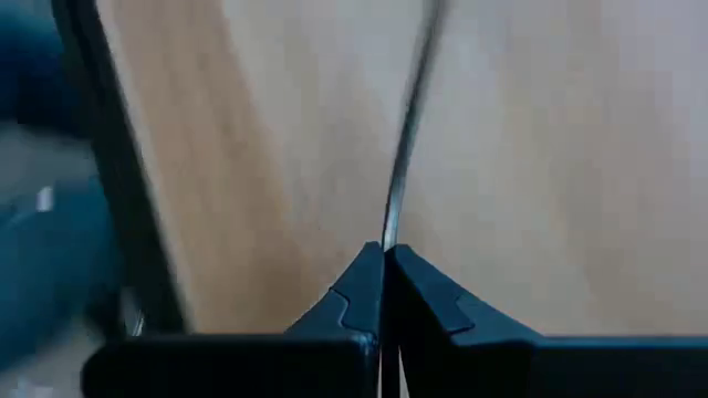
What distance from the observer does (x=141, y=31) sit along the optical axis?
0.147 meters

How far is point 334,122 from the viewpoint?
13.3cm

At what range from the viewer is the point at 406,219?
0.127m

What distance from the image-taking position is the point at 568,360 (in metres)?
0.034

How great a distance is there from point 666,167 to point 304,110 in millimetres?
124

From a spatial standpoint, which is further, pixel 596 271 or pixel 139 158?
pixel 139 158

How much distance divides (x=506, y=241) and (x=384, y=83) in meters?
0.070

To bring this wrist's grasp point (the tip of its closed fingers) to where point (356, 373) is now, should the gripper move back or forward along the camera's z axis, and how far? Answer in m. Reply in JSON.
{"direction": "back", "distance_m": 0.075}

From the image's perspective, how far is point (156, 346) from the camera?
3.4 centimetres

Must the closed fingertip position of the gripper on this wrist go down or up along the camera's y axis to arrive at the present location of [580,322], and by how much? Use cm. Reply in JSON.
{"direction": "down", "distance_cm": 2.2}

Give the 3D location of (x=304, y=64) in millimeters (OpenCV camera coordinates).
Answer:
(-19, -51, 136)

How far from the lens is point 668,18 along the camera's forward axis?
117 mm

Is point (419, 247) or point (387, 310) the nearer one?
point (387, 310)

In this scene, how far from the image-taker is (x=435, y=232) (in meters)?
0.125

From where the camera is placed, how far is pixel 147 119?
0.145 m

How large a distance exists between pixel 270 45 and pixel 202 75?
0.030 m

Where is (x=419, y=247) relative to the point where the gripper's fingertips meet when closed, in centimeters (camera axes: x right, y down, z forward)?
(1.3, -0.2, 1.7)

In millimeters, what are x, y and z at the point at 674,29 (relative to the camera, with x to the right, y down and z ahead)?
(105, -55, 116)

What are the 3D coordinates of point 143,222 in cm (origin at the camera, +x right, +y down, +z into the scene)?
(-8.3, 0.9, 14.1)

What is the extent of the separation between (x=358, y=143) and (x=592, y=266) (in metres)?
0.089

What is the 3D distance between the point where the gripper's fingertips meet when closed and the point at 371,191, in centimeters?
3.0

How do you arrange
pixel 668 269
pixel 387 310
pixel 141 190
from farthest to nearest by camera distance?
pixel 141 190
pixel 668 269
pixel 387 310

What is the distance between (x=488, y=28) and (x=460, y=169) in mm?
51

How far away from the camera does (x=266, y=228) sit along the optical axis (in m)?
0.135

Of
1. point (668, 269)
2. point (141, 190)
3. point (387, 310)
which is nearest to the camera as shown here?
point (387, 310)

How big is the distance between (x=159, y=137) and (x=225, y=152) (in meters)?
0.029
